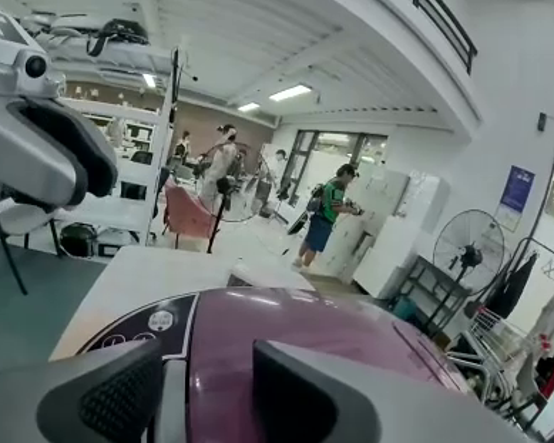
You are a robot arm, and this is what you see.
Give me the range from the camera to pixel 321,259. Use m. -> The camera is 3.867 m from pixel 321,259.
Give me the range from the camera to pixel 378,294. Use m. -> The camera is 2.780 m from pixel 378,294.
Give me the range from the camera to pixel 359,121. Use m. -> The camera is 4.296 m from pixel 359,121.
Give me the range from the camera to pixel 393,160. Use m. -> The camera is 3.477 m from pixel 393,160.
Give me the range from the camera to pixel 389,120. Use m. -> The camera is 3.643 m from pixel 389,120.
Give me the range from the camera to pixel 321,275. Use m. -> The camera is 3.293 m from pixel 321,275.
